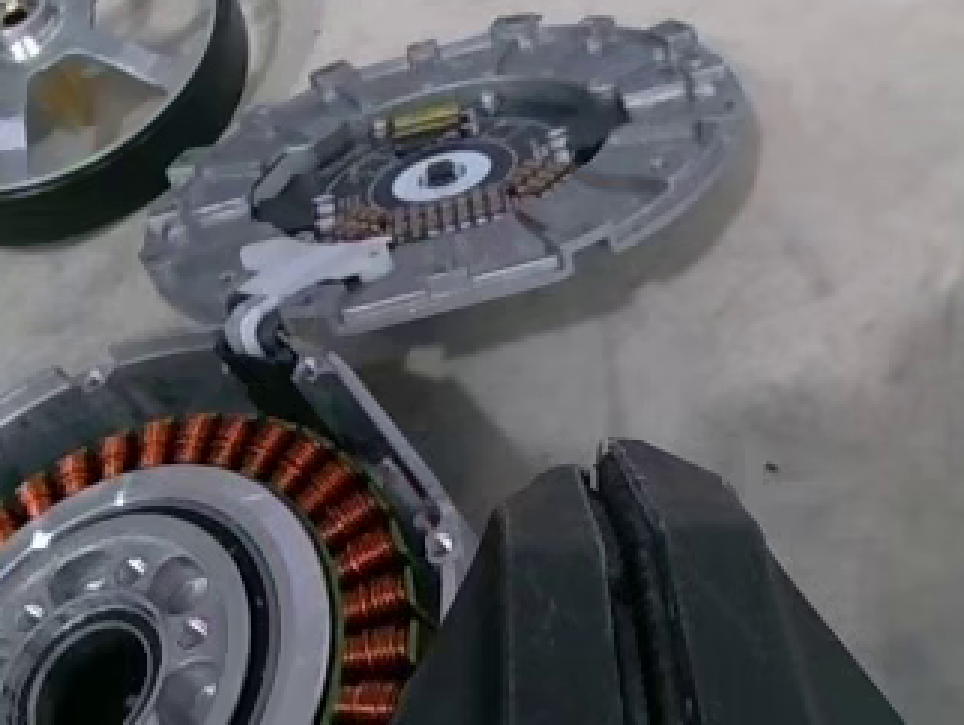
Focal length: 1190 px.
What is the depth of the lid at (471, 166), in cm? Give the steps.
Real size ≈ 8.6 cm
Endpoints: (145, 256), (740, 94)
Size in the image = √((740 − 145)² + (256 − 94)²) = 617 px
Distance = focal length × real size / size in the image = 1190 × 8.6 / 617 = 16.6 cm
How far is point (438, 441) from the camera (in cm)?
16.3
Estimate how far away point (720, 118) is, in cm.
15.5
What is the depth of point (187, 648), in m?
0.13
